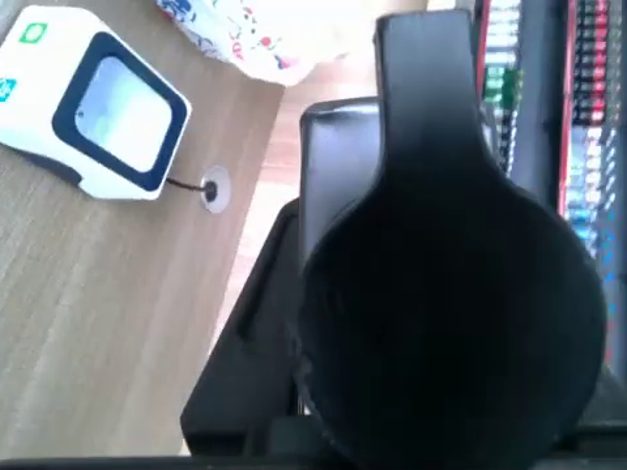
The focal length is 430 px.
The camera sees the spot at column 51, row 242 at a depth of 33.9 cm.
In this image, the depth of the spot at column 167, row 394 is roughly 49.2 cm.
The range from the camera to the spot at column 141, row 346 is 44.3 cm.
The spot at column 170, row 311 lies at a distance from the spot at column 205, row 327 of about 7.1 cm.
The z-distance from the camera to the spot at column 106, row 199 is 38.0 cm.
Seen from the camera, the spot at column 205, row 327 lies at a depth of 53.7 cm.
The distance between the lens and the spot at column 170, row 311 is 47.7 cm.
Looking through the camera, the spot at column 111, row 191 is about 34.6 cm away.
